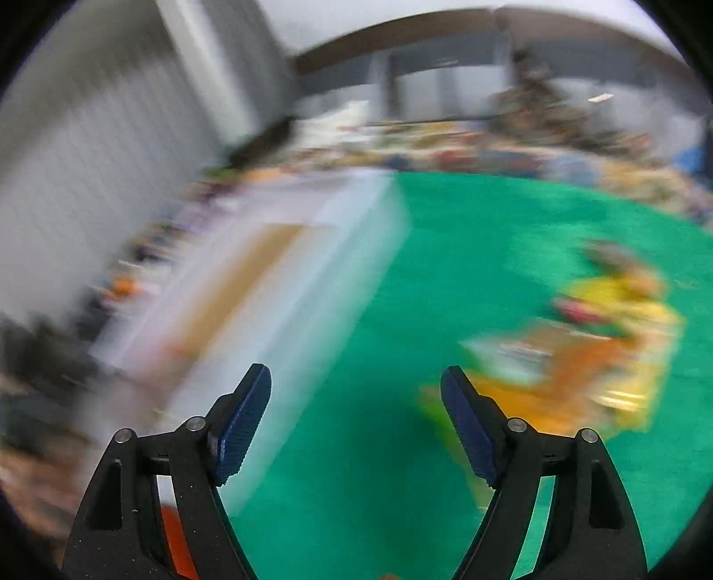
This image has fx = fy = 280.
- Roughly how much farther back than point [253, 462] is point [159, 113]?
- approx. 44 inches
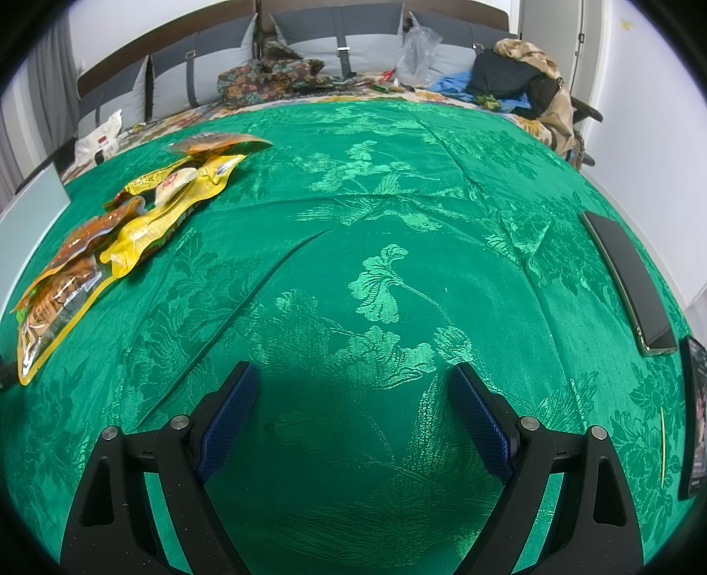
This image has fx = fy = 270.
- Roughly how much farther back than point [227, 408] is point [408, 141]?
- approx. 8 inches
